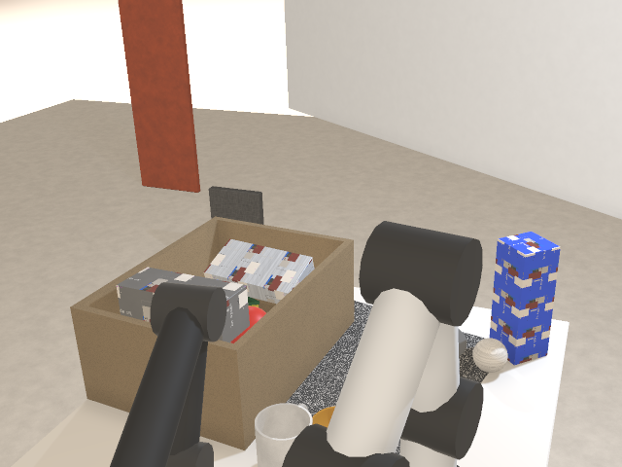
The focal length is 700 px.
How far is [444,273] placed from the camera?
67.8 cm

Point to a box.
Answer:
(259, 269)

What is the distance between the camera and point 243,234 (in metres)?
1.369

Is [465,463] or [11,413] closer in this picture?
[465,463]

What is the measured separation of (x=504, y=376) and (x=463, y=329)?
156mm

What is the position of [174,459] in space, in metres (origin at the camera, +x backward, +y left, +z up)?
(-0.722, 0.141, -0.233)

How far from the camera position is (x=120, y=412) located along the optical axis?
3.636 ft

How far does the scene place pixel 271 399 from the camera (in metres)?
1.069

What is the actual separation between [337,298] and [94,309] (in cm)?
41.8

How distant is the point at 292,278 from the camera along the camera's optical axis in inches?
46.57

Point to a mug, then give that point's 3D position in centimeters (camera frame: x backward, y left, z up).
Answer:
(279, 427), at (-96.9, 4.4, -26.8)

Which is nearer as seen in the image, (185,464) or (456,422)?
(185,464)

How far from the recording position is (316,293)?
116.0cm

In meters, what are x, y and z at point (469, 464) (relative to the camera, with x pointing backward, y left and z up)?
(-0.977, -0.221, -0.321)

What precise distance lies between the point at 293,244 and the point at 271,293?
0.553 ft

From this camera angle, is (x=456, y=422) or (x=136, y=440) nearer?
(x=136, y=440)

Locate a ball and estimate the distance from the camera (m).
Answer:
(490, 355), 1.145 m

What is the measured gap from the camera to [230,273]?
1214mm

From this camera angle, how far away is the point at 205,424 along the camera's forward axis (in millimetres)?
1033
